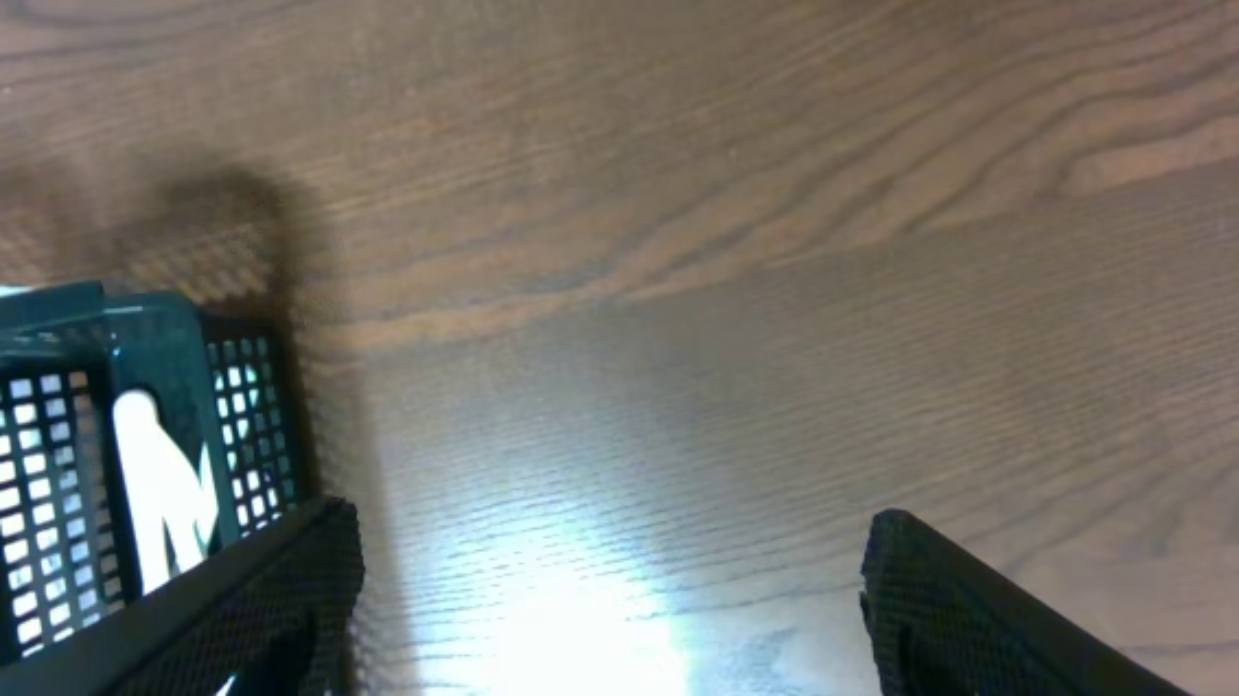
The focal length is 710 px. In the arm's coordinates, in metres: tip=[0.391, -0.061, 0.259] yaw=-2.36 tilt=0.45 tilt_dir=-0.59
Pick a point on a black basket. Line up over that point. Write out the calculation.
Black basket: at (40, 388)
Spot straight below the gripper: (659, 375)
Error right in the image ≈ -0.307 m
Error up in the image ≈ -0.008 m
Image right, in the arm's axes = (cos(yaw), sin(yaw)) = (cos(-2.36), sin(-2.36)) = (-0.710, -0.704)
Image up, in the arm's axes = (-sin(yaw), cos(yaw)) = (0.704, -0.710)
Move = error right × image right + error up × image up = -0.307 × (-0.710, -0.704) + (-0.008) × (0.704, -0.710) = (0.212, 0.222) m
New position = tip + move = (0.391, -0.061) + (0.212, 0.222) = (0.603, 0.161) m
Distance to move = √(0.212² + 0.222²) = 0.307 m
Already lined up (within 0.02 m)? 0.307 ≥ 0.02, so no
